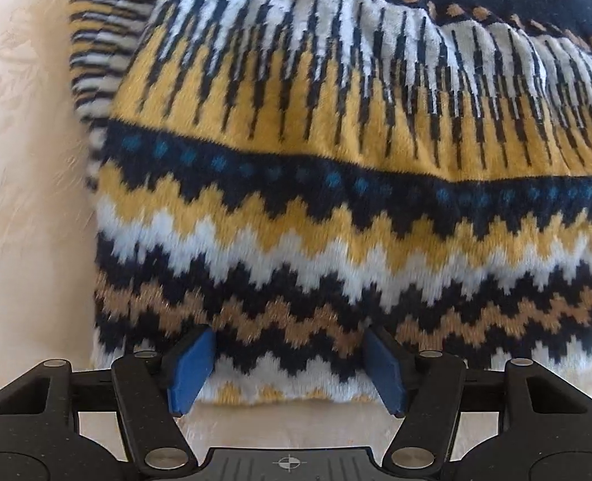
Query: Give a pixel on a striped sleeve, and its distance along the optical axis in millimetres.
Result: [105, 30], 157 mm
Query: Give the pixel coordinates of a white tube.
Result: This image doesn't seem to have a white tube in it.
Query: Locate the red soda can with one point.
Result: The camera can't see the red soda can from here.
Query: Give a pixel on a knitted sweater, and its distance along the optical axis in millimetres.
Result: [349, 180], 151 mm
